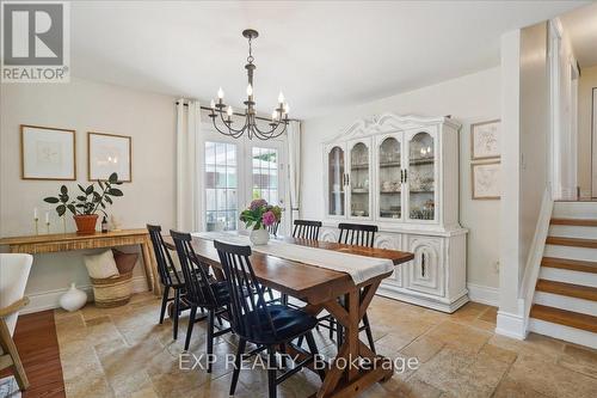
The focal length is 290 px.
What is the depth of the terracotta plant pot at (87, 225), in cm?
320.1
